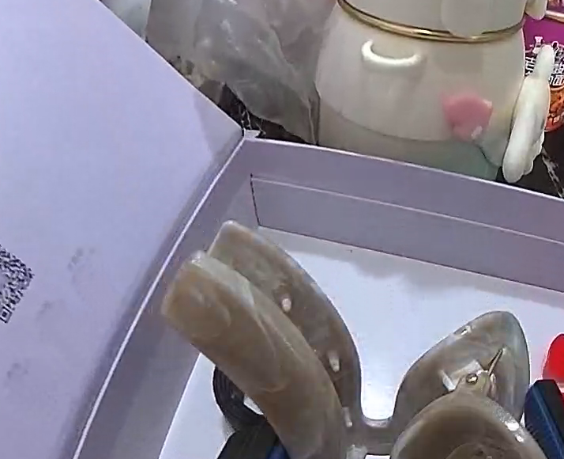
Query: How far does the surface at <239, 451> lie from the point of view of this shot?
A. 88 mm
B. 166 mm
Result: A
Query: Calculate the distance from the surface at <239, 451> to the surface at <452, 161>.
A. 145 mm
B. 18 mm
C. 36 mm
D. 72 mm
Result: A
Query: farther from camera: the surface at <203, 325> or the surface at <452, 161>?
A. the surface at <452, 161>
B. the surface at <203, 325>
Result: A
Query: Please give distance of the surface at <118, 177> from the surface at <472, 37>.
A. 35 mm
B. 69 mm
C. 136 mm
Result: C
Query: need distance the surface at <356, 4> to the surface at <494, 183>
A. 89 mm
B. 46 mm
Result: A
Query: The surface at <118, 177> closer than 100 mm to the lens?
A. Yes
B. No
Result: B
